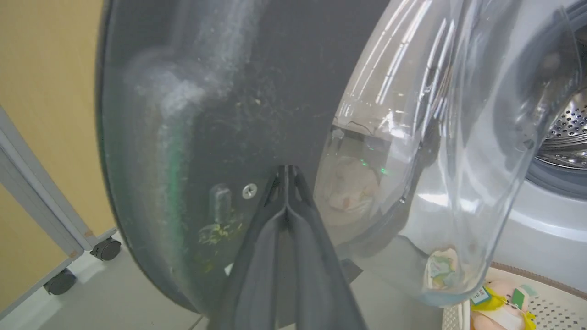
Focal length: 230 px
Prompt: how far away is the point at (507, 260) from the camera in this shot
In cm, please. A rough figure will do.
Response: 46 centimeters

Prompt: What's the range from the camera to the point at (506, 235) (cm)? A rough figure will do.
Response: 44 centimeters

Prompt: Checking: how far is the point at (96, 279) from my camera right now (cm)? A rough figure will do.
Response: 62 centimeters

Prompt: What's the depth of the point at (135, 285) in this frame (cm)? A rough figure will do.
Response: 60 centimeters

